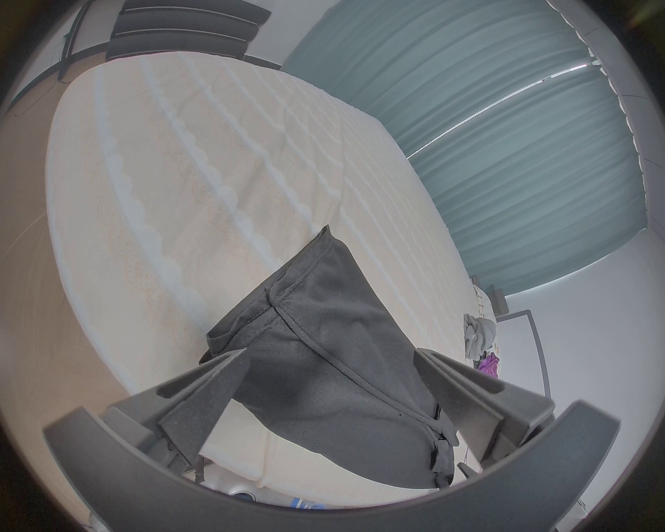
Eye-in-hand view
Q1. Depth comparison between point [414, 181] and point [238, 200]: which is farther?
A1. point [414, 181]

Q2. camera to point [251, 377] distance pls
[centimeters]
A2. 10.9 centimeters

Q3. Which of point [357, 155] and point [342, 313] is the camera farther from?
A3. point [357, 155]

